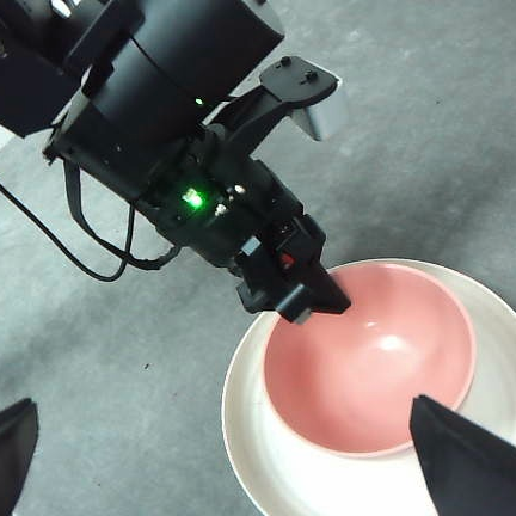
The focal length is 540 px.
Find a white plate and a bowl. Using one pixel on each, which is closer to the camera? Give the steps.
White plate: at (356, 510), depth ≈ 32.3 cm
Bowl: at (343, 375), depth ≈ 36.9 cm
Comparison: 32.3 < 36.9
Closer: white plate
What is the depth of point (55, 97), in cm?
23.9
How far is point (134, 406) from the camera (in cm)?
43.9
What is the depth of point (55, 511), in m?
0.414
